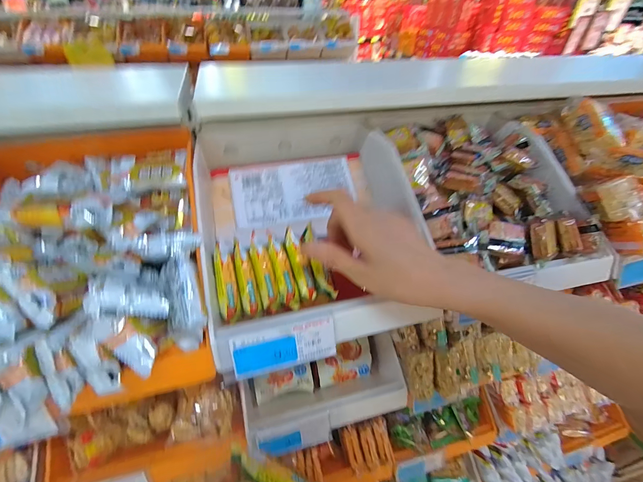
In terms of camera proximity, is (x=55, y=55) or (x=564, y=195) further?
(x=55, y=55)

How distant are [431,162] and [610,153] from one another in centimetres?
19.7

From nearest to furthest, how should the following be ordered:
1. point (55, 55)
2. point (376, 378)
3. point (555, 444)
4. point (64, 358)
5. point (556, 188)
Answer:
point (64, 358), point (556, 188), point (376, 378), point (555, 444), point (55, 55)

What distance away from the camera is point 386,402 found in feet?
1.379

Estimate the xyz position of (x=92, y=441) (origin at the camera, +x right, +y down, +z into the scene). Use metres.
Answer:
(-0.273, 0.239, 0.364)

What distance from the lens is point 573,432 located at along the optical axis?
73.5 centimetres

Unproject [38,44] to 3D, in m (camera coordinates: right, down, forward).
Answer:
(-1.330, -0.925, 1.436)

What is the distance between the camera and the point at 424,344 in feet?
1.324

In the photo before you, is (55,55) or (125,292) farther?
(55,55)

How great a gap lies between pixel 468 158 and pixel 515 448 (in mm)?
652

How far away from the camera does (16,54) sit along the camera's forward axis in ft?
4.601

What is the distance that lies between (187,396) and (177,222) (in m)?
0.218

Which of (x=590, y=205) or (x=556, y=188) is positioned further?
(x=556, y=188)

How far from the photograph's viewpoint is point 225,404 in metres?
0.386

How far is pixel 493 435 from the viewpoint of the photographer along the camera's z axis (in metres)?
0.573

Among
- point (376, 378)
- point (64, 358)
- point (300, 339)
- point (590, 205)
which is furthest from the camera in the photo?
point (376, 378)

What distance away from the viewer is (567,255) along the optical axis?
1.086 feet

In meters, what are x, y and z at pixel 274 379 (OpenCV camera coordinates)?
(-0.069, 0.203, 0.448)

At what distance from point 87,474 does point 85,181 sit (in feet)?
1.102

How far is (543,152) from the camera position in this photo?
1.271 ft

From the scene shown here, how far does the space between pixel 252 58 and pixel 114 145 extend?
1.620 m

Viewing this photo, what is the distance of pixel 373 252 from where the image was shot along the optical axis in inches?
9.73

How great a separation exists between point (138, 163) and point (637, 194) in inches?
20.41
